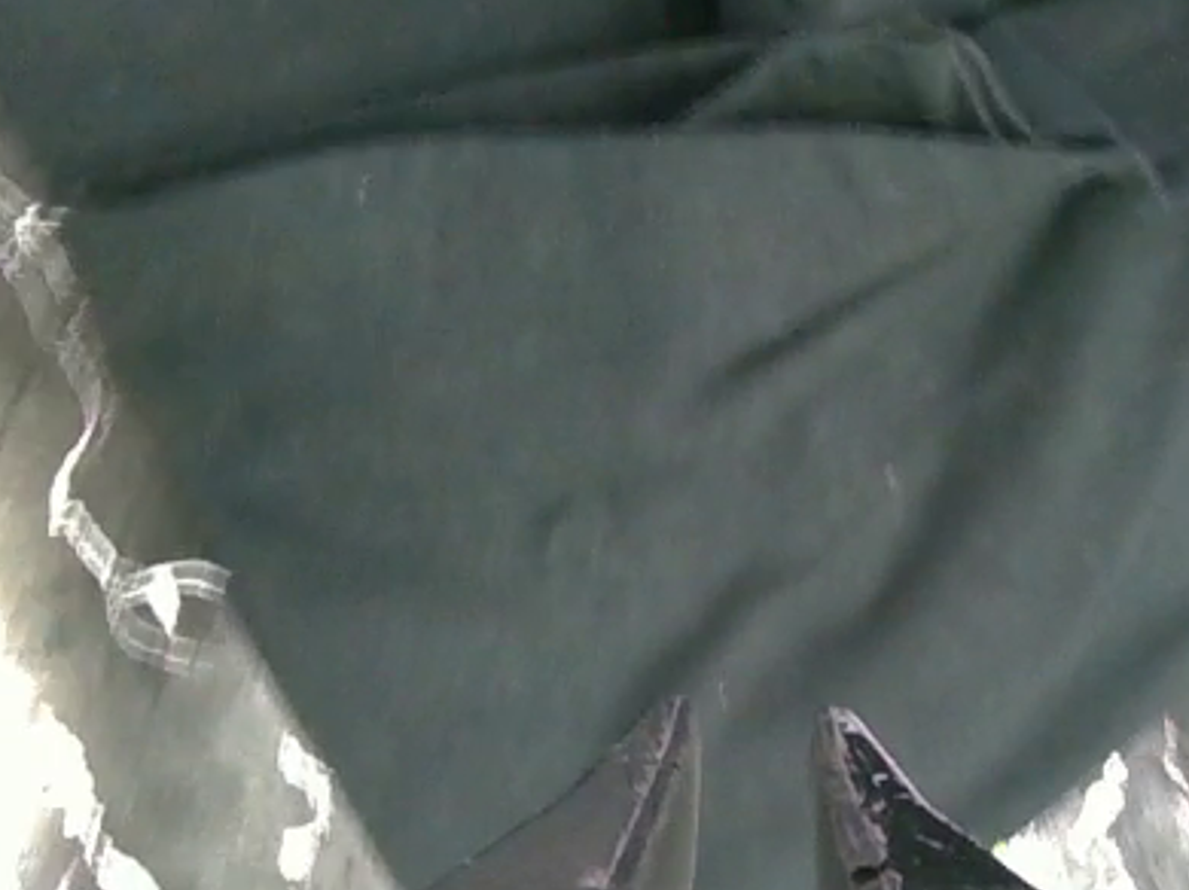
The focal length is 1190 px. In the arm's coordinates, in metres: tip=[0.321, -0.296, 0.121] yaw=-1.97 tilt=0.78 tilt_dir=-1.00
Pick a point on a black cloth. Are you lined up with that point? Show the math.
Black cloth: pixel (711, 269)
Spot straight below the gripper: (492, 559)
Error right in the picture ≈ 0.049 m
Error up in the picture ≈ 0.057 m
Picture right, in the arm's axes = (cos(yaw), sin(yaw)) = (cos(-1.97), sin(-1.97)) = (-0.389, -0.921)
Picture up, in the arm's axes = (-sin(yaw), cos(yaw)) = (0.921, -0.389)
Move = error right · picture right + error up · picture up = 0.049 · (-0.389, -0.921) + 0.057 · (0.921, -0.389) = (0.033, -0.067) m
Target = tip + move = (0.321, -0.296) + (0.033, -0.067) = (0.354, -0.363) m
Distance to move = √(0.033² + (-0.067)²) = 0.075 m
Lined up (within 0.02 m)? 0.075 ≥ 0.02, so no
